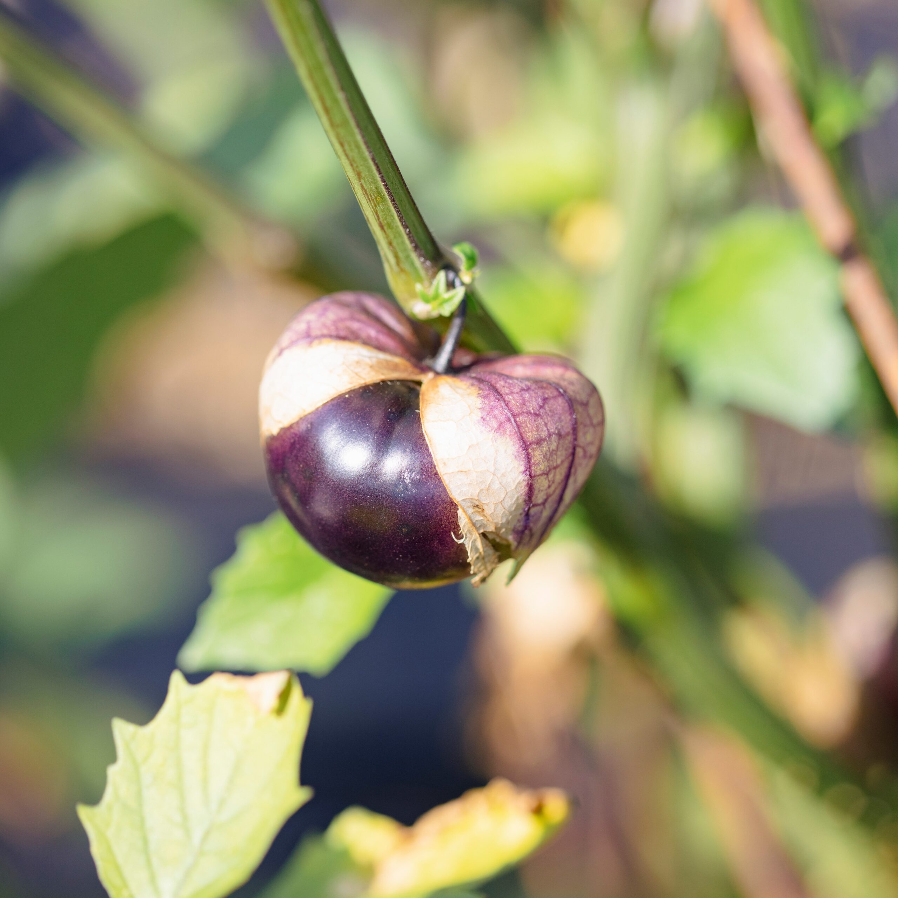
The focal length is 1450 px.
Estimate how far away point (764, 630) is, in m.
0.32
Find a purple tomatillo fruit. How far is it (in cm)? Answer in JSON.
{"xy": [419, 443], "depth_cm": 15.8}
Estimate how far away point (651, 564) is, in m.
0.24
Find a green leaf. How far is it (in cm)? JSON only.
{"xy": [765, 322], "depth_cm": 24.5}
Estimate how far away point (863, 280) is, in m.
0.21
